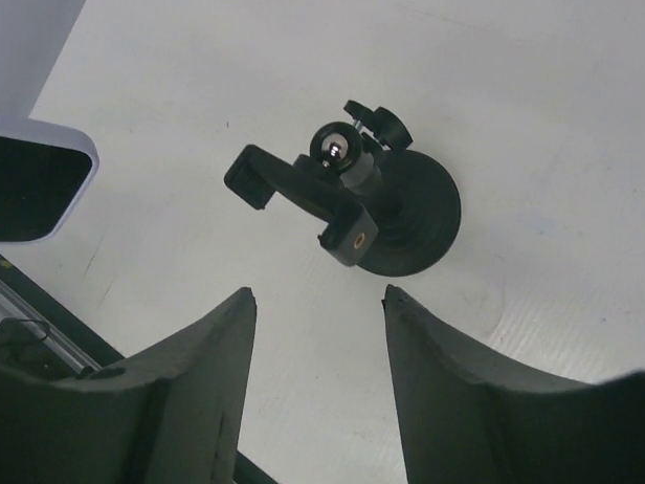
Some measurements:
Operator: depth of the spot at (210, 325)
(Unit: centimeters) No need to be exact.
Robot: 10
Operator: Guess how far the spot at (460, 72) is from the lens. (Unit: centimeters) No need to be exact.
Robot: 36
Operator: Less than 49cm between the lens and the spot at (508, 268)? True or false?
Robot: True.
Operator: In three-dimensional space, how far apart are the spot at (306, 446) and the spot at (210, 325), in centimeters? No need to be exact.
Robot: 30
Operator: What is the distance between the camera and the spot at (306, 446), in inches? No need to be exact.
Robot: 14
